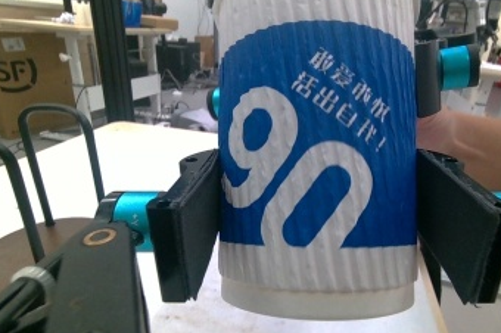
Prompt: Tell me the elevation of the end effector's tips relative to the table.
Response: 0.158 metres

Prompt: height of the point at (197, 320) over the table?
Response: 0.000 metres

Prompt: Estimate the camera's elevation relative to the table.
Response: 0.211 metres

